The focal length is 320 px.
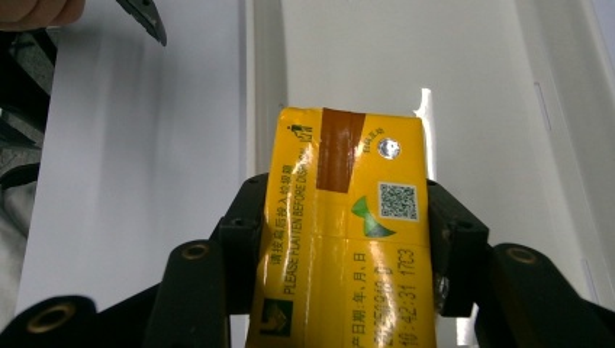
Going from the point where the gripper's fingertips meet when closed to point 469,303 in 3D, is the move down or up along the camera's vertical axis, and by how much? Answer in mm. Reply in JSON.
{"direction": "down", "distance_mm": 24}

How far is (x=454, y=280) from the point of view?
72 mm

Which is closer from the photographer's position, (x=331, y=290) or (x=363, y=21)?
(x=331, y=290)

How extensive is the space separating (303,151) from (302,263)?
28 millimetres

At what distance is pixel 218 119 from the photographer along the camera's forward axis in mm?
231

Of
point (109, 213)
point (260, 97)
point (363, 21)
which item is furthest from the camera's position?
point (363, 21)

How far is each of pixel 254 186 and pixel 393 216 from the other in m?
0.039

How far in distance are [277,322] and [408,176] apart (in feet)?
0.153

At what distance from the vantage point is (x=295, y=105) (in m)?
0.226

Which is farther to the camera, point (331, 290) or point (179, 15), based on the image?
point (179, 15)

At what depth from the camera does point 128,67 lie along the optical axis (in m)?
0.250

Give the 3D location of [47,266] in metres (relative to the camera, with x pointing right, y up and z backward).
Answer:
(-0.177, -0.063, -0.213)

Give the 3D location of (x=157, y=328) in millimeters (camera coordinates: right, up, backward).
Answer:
(-22, -23, -47)

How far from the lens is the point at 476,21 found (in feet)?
0.761

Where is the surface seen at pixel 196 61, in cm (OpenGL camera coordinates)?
(-8.6, 8.8, -24.6)

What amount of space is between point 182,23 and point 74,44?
0.303 feet

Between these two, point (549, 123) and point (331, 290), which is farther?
point (549, 123)

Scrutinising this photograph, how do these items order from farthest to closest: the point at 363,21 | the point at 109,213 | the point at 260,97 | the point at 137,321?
the point at 363,21 > the point at 109,213 > the point at 260,97 > the point at 137,321

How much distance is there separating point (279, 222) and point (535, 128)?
0.209 metres

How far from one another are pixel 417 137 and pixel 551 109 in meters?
0.183

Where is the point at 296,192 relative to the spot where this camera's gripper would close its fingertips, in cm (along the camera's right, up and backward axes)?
(-1.1, 0.2, 3.5)

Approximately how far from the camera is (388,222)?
0.076 metres

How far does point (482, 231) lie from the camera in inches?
2.68

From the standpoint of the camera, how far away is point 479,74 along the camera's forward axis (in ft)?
0.723

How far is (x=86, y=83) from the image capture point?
24.9 centimetres

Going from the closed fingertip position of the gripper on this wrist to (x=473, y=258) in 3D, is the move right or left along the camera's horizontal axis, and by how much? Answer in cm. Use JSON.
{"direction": "right", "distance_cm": 2.8}

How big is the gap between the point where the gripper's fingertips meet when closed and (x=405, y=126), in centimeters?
3.8
